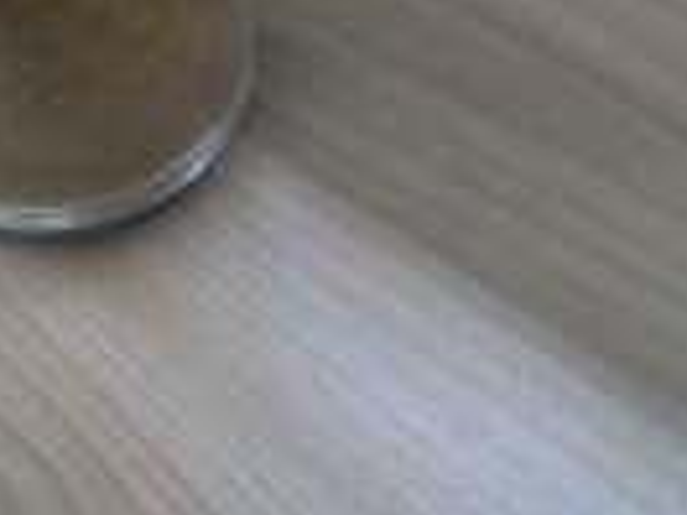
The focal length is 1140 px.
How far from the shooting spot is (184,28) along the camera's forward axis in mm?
133

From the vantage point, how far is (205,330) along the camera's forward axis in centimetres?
15.8

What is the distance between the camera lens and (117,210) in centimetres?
15.1

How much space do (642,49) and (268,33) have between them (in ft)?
0.21

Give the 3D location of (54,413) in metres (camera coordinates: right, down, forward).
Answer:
(-0.038, 0.020, 0.149)

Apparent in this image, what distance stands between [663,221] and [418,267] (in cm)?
3.8

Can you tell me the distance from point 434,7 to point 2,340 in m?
0.09

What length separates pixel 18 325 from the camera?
0.15 m

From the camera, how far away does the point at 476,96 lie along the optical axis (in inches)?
7.26

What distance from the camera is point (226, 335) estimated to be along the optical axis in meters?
0.16

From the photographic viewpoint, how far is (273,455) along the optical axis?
149 mm

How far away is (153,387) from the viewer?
15.3 cm

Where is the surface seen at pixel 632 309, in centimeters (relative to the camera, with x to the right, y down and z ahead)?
(4.0, 0.7, 16.6)

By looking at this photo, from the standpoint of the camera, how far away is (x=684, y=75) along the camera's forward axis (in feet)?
0.62

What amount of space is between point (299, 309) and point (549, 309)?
3.5cm

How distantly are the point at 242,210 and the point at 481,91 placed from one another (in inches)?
1.79

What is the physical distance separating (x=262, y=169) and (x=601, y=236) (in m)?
0.05

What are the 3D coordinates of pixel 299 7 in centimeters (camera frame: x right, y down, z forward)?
(-0.8, -4.3, 19.1)
